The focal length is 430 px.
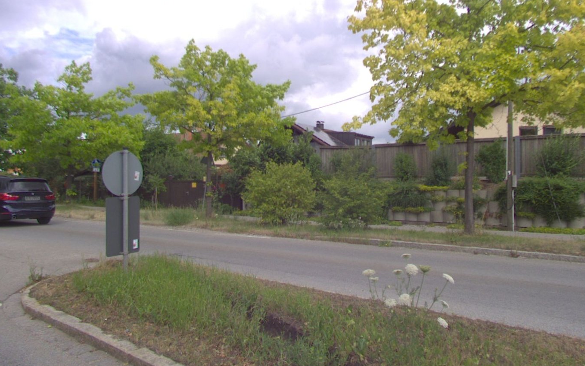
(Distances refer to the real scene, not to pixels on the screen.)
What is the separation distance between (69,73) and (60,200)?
9.78m

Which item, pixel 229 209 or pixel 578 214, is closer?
pixel 578 214

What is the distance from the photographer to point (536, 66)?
8.05 metres

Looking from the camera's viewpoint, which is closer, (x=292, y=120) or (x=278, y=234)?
(x=278, y=234)

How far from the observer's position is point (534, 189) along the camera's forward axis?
14036 millimetres

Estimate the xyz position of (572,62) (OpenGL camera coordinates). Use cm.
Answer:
(568, 237, -855)

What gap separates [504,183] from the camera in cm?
1571

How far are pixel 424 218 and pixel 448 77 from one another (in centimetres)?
747

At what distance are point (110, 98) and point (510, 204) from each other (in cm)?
1831

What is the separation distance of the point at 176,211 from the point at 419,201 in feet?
29.0

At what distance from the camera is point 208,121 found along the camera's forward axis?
43.4ft

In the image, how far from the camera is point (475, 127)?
977 centimetres

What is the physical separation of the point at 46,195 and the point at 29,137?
8.55 metres

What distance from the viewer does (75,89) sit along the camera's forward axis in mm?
20723

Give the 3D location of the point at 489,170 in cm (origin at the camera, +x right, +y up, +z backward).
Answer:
(734, 45, -1591)

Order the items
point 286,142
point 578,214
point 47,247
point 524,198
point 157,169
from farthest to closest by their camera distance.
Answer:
point 157,169 > point 286,142 > point 524,198 > point 578,214 > point 47,247

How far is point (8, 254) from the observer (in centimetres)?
887

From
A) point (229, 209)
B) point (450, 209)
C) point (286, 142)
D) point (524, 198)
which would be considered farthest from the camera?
point (229, 209)

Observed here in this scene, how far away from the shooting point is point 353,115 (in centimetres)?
1022

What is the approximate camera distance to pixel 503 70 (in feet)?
27.9

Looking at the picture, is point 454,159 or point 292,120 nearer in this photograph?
point 292,120

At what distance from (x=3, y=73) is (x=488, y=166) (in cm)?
2724

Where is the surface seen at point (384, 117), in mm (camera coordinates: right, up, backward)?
(2248, 1558, -10420)
